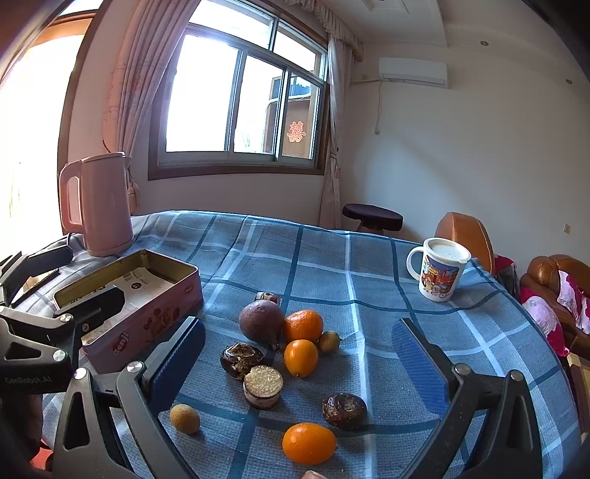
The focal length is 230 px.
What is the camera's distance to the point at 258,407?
6.50 inches

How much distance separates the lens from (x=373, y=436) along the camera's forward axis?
138 mm

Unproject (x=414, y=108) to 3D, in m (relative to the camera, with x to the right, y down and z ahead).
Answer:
(1.245, -1.560, 1.811)

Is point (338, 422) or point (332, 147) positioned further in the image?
point (332, 147)

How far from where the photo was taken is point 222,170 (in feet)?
4.525

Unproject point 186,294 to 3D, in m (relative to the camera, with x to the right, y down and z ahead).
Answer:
(-0.146, 0.053, 0.267)

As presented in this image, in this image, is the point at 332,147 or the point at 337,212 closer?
the point at 332,147

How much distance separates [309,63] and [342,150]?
1.118 metres

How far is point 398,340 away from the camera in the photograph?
102mm

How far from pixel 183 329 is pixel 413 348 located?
0.345 ft

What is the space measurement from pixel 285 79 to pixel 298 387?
212.8 centimetres

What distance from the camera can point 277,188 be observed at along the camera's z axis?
6.163 feet

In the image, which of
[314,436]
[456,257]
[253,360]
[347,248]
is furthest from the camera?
[347,248]

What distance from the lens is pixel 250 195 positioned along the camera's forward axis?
165.4 centimetres

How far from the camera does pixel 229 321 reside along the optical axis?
26.9 centimetres

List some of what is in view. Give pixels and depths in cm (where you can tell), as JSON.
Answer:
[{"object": "passion fruit", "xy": [262, 319], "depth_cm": 22.9}, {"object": "open tin", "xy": [148, 295]}, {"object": "fruits", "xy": [299, 332], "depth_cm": 23.1}]

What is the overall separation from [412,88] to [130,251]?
2752 mm

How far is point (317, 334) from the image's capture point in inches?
9.24
